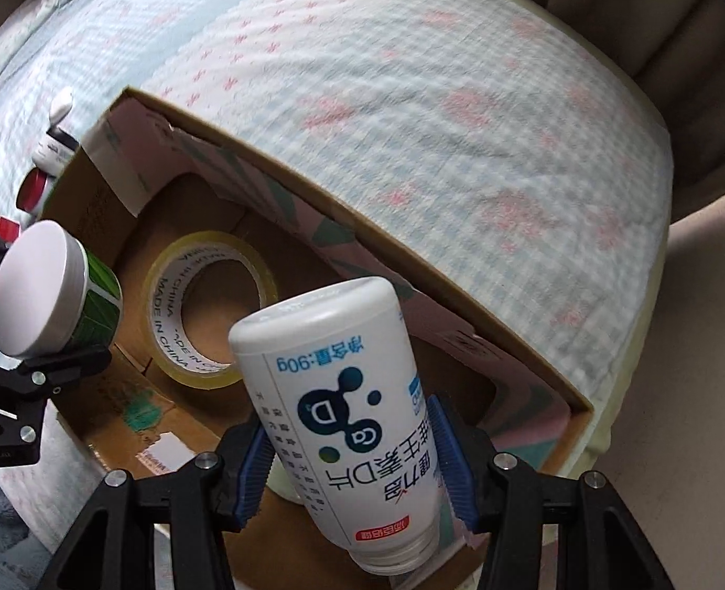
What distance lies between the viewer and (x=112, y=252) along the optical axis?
19.4cm

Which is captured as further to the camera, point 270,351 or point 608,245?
point 608,245

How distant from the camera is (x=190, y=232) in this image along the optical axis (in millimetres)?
211

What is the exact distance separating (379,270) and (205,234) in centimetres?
11.1

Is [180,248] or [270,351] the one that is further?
[180,248]

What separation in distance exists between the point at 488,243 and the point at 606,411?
0.19 metres

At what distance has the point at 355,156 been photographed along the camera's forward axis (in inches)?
8.92

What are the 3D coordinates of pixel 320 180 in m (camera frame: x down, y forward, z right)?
(-0.084, 0.224, -0.030)

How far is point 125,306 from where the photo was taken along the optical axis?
20.4 centimetres

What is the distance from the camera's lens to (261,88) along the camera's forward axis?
23.7 centimetres

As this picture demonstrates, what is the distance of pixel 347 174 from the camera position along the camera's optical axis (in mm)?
225

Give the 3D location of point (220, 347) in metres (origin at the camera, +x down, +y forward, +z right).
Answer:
(0.035, 0.204, -0.097)

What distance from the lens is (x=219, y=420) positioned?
19.7 cm

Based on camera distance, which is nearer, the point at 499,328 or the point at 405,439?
the point at 405,439

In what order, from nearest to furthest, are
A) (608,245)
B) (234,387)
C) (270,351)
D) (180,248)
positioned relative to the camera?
(270,351)
(180,248)
(234,387)
(608,245)

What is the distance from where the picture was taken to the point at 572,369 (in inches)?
8.15

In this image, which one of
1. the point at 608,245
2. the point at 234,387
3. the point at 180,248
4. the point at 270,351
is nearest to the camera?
the point at 270,351

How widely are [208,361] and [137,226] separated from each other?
125 mm

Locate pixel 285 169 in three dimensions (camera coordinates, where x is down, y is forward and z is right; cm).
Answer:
(-5.0, 11.9, -3.0)

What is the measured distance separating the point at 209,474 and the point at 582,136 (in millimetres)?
372

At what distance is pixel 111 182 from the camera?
161 mm

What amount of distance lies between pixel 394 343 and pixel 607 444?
0.32 meters

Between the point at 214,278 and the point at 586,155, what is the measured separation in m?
0.34
